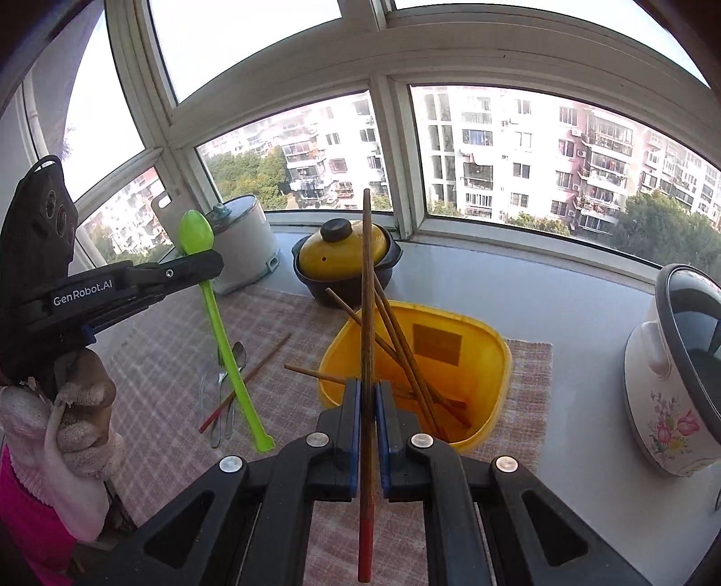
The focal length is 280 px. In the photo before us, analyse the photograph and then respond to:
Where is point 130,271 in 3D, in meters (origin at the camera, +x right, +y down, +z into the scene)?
(-0.109, -0.020, 0.095)

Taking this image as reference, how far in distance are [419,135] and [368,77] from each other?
0.146 meters

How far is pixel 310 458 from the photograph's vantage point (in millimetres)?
69

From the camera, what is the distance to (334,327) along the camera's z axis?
0.433m

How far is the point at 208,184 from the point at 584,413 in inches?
42.86

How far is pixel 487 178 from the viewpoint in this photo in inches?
17.10

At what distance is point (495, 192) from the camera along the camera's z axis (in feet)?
1.463

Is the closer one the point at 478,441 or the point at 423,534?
the point at 478,441

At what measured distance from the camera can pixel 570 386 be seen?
28.3cm

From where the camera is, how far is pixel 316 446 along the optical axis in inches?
2.91

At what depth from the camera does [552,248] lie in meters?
0.430

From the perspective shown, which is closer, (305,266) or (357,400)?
(357,400)

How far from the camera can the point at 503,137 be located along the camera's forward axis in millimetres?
358

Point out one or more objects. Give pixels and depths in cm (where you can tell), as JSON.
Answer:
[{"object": "yellow bin", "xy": [491, 361], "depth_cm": 21.8}, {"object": "checked cloth", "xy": [171, 343], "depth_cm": 49.9}, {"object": "long green plastic spoon", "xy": [221, 334]}, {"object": "wooden chopstick", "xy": [366, 289]}, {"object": "yellow-lidded black pot", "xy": [347, 271], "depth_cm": 39.7}]

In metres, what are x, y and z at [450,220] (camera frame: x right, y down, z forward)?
(0.183, -0.196, 0.538)

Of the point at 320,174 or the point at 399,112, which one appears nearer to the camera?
the point at 399,112

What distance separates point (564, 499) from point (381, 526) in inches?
8.18

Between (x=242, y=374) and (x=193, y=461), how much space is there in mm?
166
